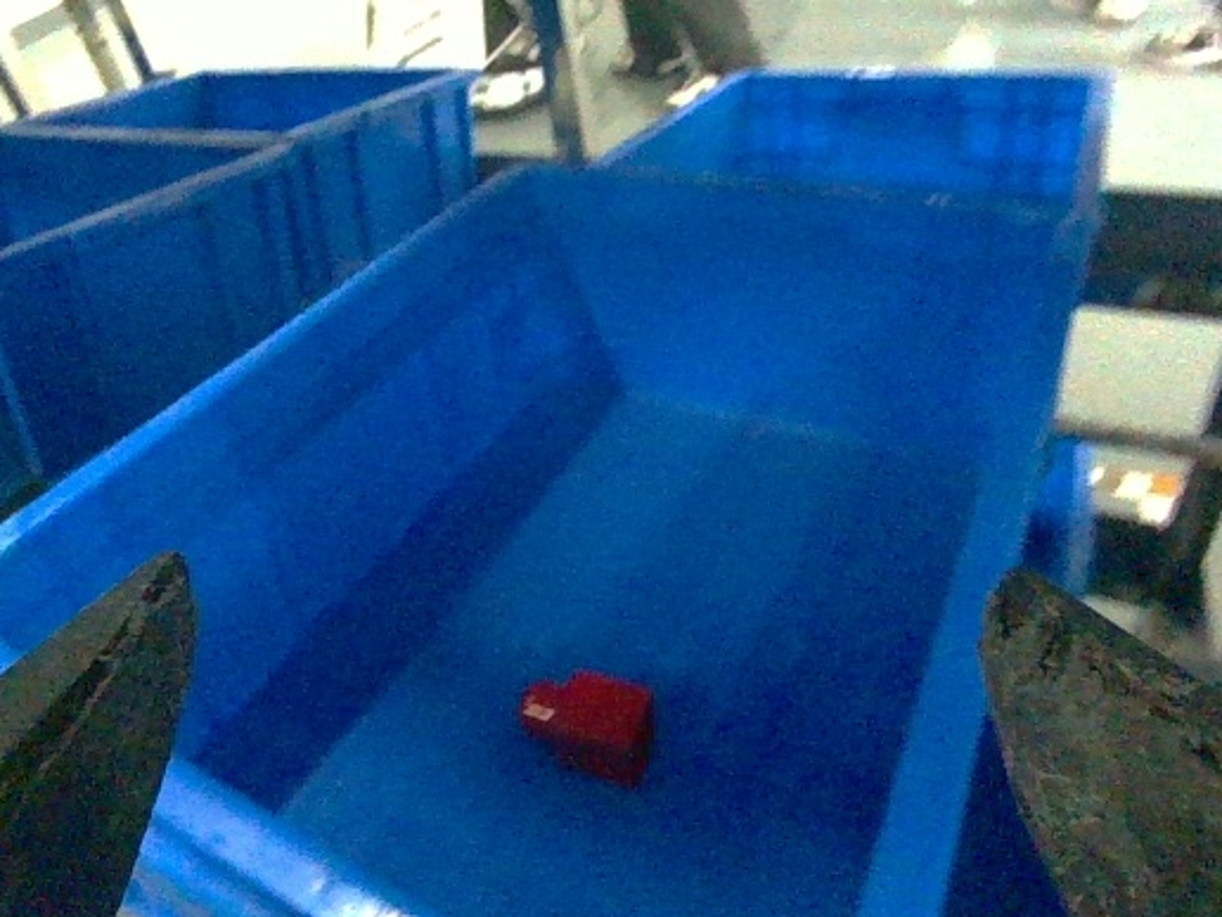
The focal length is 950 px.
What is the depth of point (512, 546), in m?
0.550
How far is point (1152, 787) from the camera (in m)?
0.076
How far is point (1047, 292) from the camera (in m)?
0.417
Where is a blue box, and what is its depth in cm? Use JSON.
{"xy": [318, 477], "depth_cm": 48.5}
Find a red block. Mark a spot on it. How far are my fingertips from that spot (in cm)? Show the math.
Where the fingertips would meet: at (583, 593), depth ≈ 10.1 cm
Red block: at (595, 723), depth ≈ 41.3 cm
Ahead = object depth − fingertip depth = 41.3 − 10.1 = 31.2 cm
Right of the fingertips ≈ 3.3 cm
Down from the fingertips ≈ 12.7 cm
Straight-line distance = √(ahead² + right² + down²) = √(31.2² + 3.3² + 12.7²) = 33.8 cm
